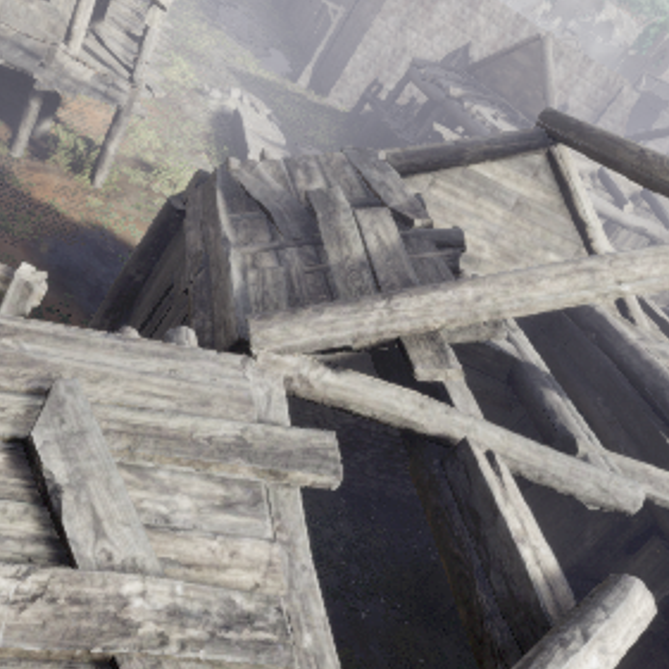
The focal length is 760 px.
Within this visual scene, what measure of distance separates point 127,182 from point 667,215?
65.2 ft

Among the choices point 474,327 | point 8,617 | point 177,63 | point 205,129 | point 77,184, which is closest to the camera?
point 8,617

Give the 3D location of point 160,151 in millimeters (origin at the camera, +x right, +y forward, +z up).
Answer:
(-5893, 24716, 6238)

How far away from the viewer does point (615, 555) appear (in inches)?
464

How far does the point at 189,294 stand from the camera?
8.70 metres

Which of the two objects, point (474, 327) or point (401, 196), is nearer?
point (474, 327)

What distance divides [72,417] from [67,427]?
110 mm

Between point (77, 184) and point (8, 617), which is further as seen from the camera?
point (77, 184)

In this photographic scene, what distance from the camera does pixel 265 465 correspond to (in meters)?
5.55

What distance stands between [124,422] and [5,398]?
840 mm

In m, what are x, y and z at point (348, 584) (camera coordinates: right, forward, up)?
(0.18, 13.66, -4.17)

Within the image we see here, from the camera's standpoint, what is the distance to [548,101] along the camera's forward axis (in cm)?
2915

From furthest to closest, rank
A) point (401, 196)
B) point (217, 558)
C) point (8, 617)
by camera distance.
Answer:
point (401, 196) > point (217, 558) > point (8, 617)

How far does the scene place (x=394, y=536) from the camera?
601 inches

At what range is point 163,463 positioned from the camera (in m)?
5.33

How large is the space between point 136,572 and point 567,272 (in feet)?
15.8

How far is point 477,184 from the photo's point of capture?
1196 cm

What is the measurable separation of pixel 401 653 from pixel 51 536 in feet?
32.2

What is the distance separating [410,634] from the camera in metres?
13.3

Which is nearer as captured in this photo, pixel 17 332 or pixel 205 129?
pixel 17 332

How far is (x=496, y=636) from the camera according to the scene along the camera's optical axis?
6.50 m

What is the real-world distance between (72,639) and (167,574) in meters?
0.75

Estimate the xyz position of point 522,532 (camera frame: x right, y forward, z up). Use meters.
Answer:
(1.58, 6.93, -1.65)
